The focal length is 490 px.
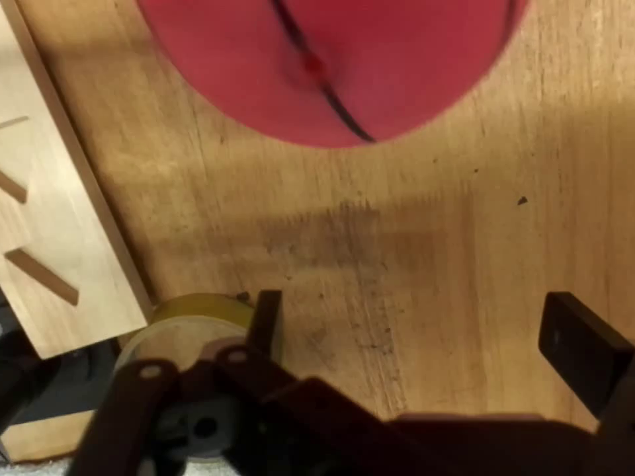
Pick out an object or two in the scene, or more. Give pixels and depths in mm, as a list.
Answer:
- yellow tape roll (194, 308): 225 mm

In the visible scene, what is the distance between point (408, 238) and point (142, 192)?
126 millimetres

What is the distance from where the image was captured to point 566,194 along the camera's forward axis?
229 millimetres

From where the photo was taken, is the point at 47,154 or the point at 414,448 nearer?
the point at 414,448

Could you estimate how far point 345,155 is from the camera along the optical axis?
0.724 ft

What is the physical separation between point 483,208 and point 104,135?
0.579 ft

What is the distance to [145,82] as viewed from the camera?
0.209 metres

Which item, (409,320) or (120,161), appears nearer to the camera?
(120,161)

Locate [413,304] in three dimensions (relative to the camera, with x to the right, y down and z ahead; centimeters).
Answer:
(4.9, 3.4, 24.4)

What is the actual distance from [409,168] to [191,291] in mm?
121

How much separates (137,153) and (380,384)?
0.167 meters

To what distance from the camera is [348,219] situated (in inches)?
9.06

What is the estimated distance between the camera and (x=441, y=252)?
0.236 metres

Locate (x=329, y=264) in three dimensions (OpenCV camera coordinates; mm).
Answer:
(6, 13, 237)

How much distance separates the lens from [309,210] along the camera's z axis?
228mm

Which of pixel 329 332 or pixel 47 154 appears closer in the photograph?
pixel 47 154

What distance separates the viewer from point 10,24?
0.187 metres

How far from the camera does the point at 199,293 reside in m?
0.239
